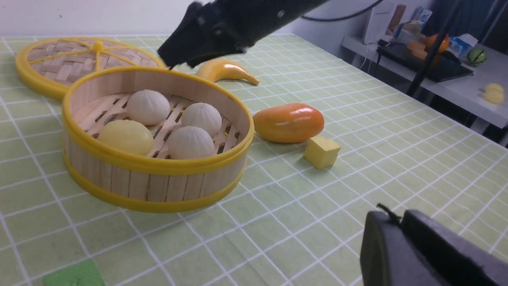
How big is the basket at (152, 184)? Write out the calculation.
Physical size ~ 20.4 cm
Edges: (62, 139), (252, 139)
Apparent size = 252 - 62 = 190 px
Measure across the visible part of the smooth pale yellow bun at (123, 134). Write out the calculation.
Physical size ~ 5.4 cm
Edges: (103, 128), (153, 144)
Apparent size = sqrt((153 - 103)**2 + (144 - 128)**2) = 52 px
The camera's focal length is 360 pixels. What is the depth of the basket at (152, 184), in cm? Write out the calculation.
Distance = focal length * physical size / apparent size = 360 * 20.4 / 190 = 38.7 cm
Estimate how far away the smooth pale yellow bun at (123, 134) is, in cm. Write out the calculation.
Distance = focal length * physical size / apparent size = 360 * 5.4 / 52 = 37.4 cm
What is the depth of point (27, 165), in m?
0.385
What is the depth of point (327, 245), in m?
0.403
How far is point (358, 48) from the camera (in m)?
1.318
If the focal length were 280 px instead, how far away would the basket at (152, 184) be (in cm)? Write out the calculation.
Distance = focal length * physical size / apparent size = 280 * 20.4 / 190 = 30.1 cm
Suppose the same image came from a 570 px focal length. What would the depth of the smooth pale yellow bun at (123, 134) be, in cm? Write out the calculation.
Distance = focal length * physical size / apparent size = 570 * 5.4 / 52 = 59.2 cm
